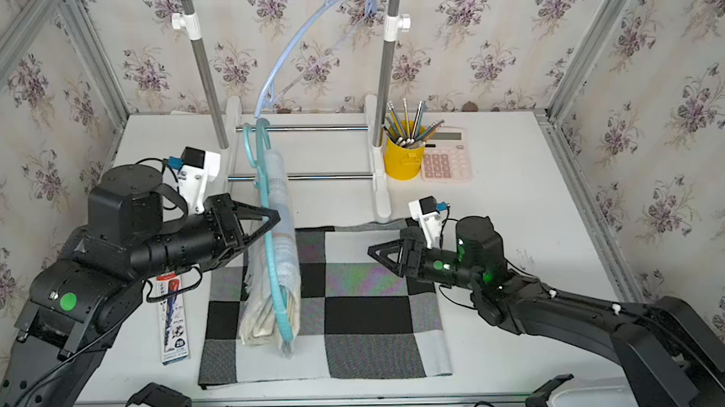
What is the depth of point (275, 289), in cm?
56.7
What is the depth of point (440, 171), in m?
1.093
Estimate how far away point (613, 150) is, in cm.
106.6
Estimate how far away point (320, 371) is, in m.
0.805
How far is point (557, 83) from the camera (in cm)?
121.2
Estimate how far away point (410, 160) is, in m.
1.026
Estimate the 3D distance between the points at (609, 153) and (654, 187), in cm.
15.7
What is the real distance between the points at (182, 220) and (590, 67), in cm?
107.0
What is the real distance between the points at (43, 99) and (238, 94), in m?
0.448
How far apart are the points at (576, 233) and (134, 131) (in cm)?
111.3
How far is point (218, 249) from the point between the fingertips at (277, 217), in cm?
10.4
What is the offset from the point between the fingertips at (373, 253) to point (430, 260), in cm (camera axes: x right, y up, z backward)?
8.7, 0.4, 7.6
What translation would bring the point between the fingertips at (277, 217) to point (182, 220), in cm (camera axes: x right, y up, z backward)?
-9.8, 0.7, 8.5
